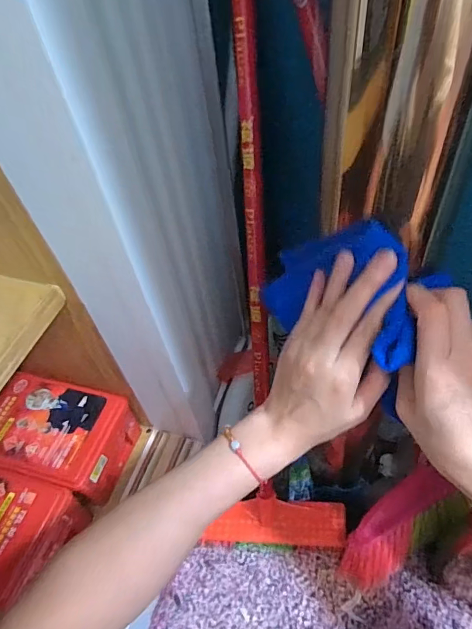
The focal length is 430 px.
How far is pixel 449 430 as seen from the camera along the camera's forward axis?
0.270m

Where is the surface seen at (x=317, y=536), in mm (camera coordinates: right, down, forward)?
(121, 326, 589)

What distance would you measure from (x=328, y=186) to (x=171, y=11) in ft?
0.751

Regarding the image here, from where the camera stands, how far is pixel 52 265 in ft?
1.398

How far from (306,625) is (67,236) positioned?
1.905 ft

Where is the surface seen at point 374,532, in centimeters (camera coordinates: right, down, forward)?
(18.9, 29.7, 54.2)

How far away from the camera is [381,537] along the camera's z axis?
54.4 centimetres

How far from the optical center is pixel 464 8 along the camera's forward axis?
210 mm

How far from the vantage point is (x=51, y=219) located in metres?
0.375

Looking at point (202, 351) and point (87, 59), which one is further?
point (202, 351)

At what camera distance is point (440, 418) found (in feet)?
0.888

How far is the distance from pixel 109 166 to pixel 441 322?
26.3cm

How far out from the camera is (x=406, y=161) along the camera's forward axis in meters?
0.269

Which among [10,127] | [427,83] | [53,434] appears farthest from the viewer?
[53,434]

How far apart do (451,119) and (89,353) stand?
1.509 feet

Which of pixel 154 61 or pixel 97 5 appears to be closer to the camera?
pixel 97 5

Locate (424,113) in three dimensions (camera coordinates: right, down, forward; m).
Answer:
(0.109, -0.113, 0.247)

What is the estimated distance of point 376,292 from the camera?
29.2 cm

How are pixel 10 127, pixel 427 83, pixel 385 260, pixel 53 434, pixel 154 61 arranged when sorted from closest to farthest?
1. pixel 427 83
2. pixel 385 260
3. pixel 10 127
4. pixel 154 61
5. pixel 53 434

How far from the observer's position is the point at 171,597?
23.44 inches

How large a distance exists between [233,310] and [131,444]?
259mm

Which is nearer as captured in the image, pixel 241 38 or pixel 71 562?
pixel 71 562

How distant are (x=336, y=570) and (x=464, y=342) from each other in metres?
0.480
